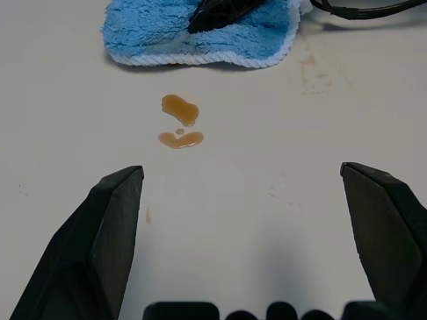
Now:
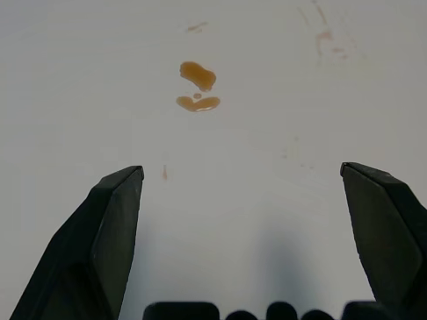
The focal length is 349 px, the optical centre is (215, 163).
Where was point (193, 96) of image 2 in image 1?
[176, 131]
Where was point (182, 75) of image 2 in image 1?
[164, 110]
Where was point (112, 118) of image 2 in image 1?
[93, 159]
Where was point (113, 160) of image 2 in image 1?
hidden
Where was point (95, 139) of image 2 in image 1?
[75, 183]
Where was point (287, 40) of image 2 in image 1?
[269, 69]
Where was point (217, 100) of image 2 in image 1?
[200, 135]
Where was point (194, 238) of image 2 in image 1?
[180, 285]
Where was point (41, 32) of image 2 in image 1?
[20, 70]
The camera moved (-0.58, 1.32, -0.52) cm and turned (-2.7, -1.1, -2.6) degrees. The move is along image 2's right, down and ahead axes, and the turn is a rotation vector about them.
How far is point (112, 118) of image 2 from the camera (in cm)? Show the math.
Match in image 1: (93, 159)
Lens distortion: small
Corrected for the turn = (93, 159) rotated by (2.7, 1.1, 2.6) degrees = (101, 137)
Shift in y = 137 − 118 = 19 px
Pixels from centre = 137 − 163 = -26 px
Depth = (focal length × move down − pixels from centre × move ahead) / shift = (349 × 1.32 − (-26) × (-0.52)) / 19 = (460.68 − 13.52) / 19 = 447.16 / 19 = 23.5 cm
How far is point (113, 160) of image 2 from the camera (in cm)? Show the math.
Match in image 1: hidden, so can't triangulate
Estimated depth ≈ 20.8 cm
